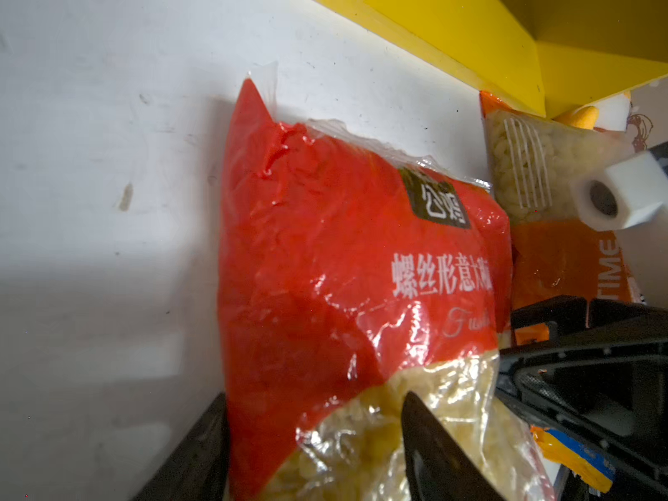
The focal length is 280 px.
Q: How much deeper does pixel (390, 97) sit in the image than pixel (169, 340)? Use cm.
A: Depth difference is 9.3cm.
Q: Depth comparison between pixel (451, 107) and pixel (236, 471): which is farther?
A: Pixel (451, 107) sits farther back.
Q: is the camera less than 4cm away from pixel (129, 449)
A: Nope.
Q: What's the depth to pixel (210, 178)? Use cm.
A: Pixel (210, 178) sits about 9.8cm away.
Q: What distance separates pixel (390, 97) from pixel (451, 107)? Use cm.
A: Straight line: 9.1cm.
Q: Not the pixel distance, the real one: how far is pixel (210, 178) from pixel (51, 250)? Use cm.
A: Roughly 4.8cm in a straight line.
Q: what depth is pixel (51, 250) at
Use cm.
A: 6.9cm from the camera.
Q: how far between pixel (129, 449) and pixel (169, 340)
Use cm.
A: ~2.9cm
